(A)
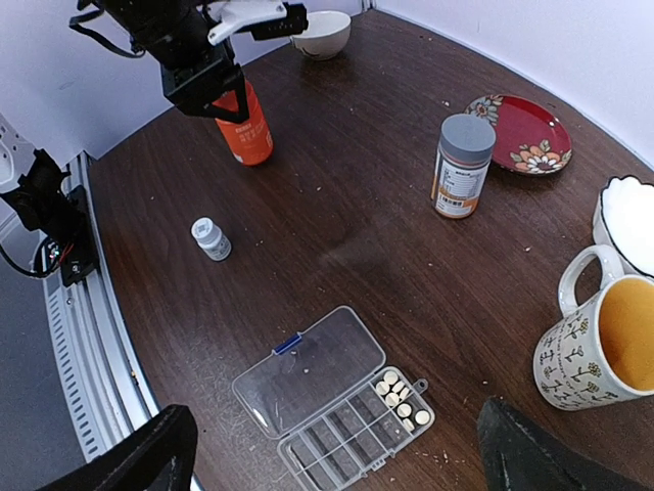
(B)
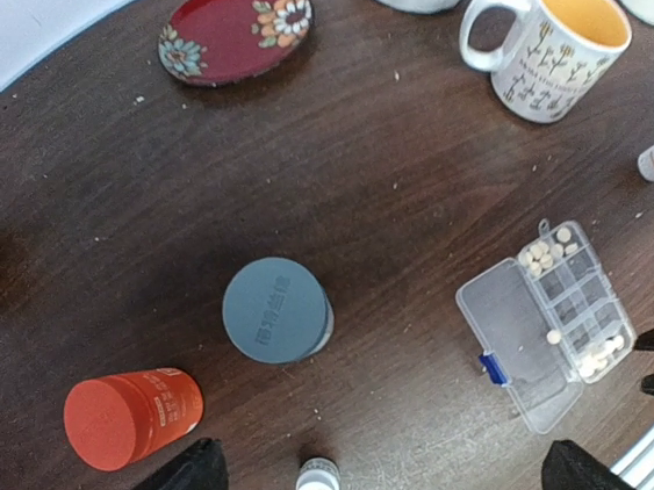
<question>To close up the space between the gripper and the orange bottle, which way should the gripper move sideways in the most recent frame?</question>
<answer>Left</answer>
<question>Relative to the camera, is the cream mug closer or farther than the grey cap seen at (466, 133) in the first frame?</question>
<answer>Closer</answer>
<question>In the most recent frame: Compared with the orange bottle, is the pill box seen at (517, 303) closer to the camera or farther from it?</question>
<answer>Farther</answer>
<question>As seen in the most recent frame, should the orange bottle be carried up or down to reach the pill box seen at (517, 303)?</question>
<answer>Up</answer>
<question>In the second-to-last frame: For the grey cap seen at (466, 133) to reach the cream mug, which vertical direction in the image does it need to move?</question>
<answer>Down</answer>
